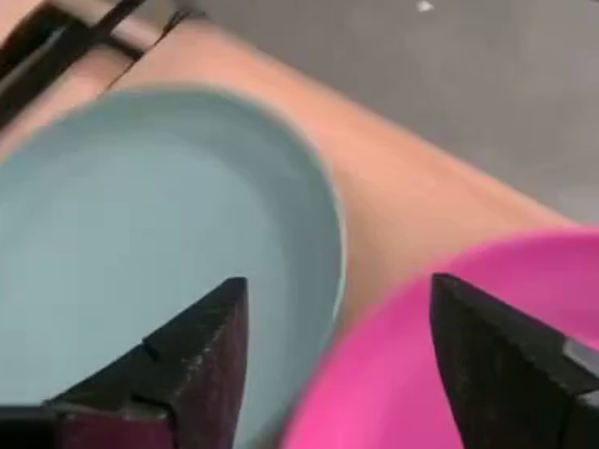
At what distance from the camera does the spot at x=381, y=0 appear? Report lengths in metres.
Approximately 1.648 metres
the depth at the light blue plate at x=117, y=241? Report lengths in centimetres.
Approximately 23.5 centimetres
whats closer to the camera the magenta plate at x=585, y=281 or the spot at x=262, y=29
The magenta plate at x=585, y=281
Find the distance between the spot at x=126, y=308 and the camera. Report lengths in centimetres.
Approximately 21.9 centimetres
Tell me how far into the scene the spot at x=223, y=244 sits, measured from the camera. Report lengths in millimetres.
Approximately 225 millimetres
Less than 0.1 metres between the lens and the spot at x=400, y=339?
Nope
